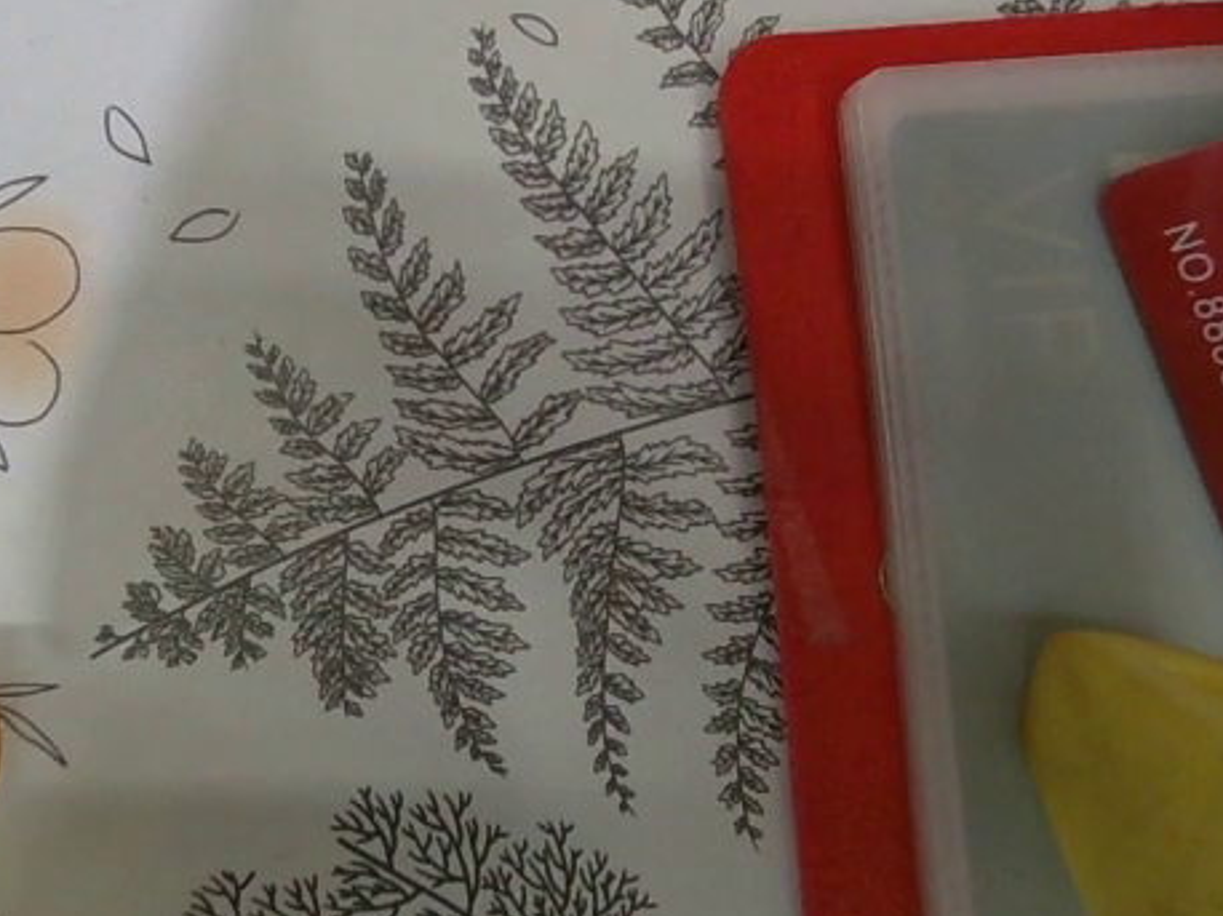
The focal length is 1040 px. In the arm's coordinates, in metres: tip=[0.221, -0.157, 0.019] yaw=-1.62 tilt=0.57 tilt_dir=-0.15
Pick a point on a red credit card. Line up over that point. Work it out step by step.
Red credit card: pixel (1218, 231)
Spot straight below the gripper: (505, 676)
Offset right in the image ~ 0.066 m
Offset up in the image ~ 0.041 m
Image right, in the arm's axes = (cos(yaw), sin(yaw)) = (cos(-1.62), sin(-1.62)) = (-0.049, -0.999)
Image up, in the arm's axes = (-sin(yaw), cos(yaw)) = (0.999, -0.049)
Move = offset right * image right + offset up * image up = 0.066 * (-0.049, -0.999) + 0.041 * (0.999, -0.049) = (0.038, -0.068) m
Goal = tip + move = (0.221, -0.157) + (0.038, -0.068) = (0.259, -0.225) m
Length of the move = sqrt(0.038**2 + (-0.068)**2) = 0.078 m
Already lined up (within 0.02 m)? 0.078 >= 0.02, so no
